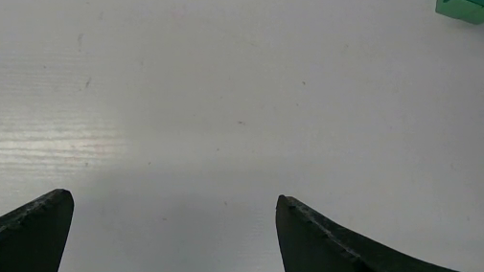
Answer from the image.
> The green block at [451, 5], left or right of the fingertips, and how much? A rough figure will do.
28cm right
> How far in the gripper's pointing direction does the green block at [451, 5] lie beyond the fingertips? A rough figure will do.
About 30cm
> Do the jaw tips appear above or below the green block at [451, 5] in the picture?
Below
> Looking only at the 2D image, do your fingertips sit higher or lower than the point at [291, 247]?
Higher
